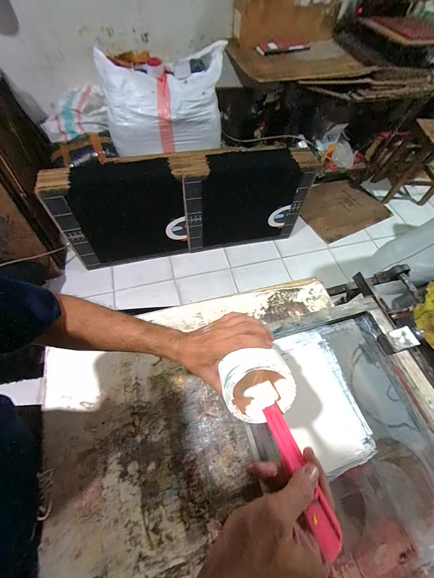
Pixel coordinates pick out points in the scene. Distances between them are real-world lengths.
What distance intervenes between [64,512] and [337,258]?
189.6 cm

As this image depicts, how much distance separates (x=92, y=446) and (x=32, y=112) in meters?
2.176

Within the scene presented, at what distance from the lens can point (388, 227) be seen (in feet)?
6.447

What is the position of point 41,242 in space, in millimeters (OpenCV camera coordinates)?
(-1107, -296, 1460)

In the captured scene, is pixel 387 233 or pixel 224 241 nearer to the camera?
pixel 224 241

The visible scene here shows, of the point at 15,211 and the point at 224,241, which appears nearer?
the point at 15,211

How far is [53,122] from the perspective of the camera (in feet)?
4.499

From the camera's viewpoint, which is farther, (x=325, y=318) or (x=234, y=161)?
(x=234, y=161)

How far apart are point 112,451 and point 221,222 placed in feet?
4.469

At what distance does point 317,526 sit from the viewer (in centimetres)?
21.4

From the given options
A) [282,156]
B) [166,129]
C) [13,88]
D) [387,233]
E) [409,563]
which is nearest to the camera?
[409,563]

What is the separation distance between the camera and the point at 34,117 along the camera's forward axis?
161.1 centimetres

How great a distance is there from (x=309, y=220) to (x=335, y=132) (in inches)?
28.16

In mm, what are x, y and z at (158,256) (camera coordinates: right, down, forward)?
(-419, -237, 1673)

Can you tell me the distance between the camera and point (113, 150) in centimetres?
137.6

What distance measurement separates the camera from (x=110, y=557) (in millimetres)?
431

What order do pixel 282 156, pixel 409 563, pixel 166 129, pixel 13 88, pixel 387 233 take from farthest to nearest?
pixel 387 233, pixel 13 88, pixel 282 156, pixel 166 129, pixel 409 563

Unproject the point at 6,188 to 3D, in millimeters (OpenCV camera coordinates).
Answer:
(-1078, -516, 1188)

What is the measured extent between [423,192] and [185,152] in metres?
2.185

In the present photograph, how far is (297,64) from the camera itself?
121.9 cm

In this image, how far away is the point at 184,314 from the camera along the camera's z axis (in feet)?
2.175

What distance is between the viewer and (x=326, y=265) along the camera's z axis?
172.5 cm

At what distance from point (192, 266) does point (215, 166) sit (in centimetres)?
68.8
